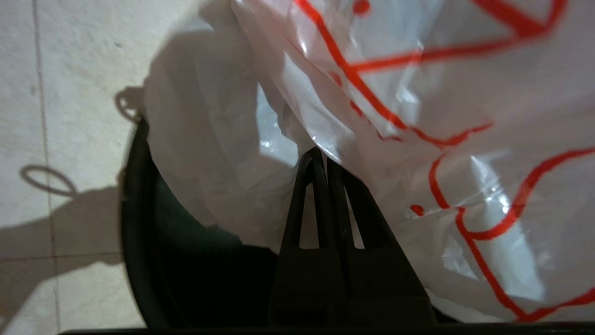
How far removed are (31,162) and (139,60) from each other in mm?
172

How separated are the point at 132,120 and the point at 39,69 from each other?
0.347 ft

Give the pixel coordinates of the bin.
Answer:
[153,260]

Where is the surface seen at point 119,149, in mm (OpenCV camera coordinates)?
(-223, -26, 376)

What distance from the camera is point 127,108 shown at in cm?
37.2

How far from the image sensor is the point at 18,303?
14.62 inches

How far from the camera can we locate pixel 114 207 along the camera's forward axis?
1.266ft

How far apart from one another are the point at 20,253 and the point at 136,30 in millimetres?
302

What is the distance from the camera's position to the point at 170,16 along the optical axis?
0.36 meters

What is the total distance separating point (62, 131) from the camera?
354mm

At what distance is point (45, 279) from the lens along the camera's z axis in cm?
37.6

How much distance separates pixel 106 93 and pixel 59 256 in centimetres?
21.3

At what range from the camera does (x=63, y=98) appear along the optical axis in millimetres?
349

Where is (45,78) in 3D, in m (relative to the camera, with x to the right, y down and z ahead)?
(-0.287, -0.104, 0.341)

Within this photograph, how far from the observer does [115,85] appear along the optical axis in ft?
1.19
